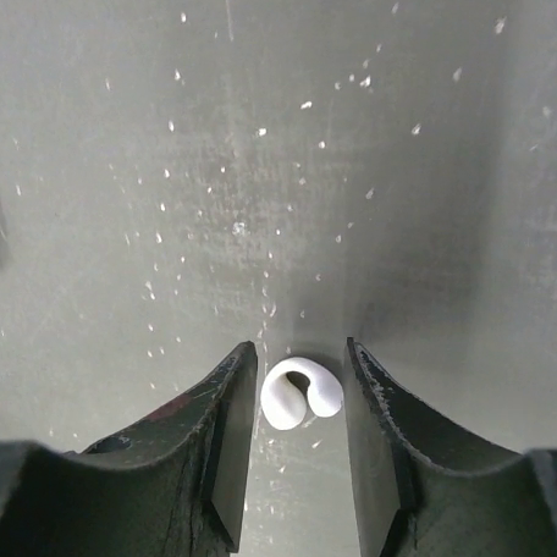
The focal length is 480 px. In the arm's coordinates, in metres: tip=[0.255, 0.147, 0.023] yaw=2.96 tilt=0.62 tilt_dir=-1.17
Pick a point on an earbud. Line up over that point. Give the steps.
Earbud: pixel (283, 406)
Going straight down, the gripper lands at: (314, 335)
Offset right in the image ~ -0.008 m
Offset up in the image ~ -0.025 m
Image right, in the arm's axes = (cos(yaw), sin(yaw)) = (cos(2.96), sin(2.96)) = (-0.984, 0.181)
Image up, in the arm's axes = (-sin(yaw), cos(yaw)) = (-0.181, -0.984)
Move = offset right * image right + offset up * image up = -0.008 * (-0.984, 0.181) + (-0.025) * (-0.181, -0.984) = (0.012, 0.023) m
Goal = tip + move = (0.255, 0.147) + (0.012, 0.023) = (0.267, 0.170) m
Distance to move = sqrt(0.012**2 + 0.023**2) = 0.026 m
Lined up before the move (within 0.02 m)? 0.026 >= 0.02, so no
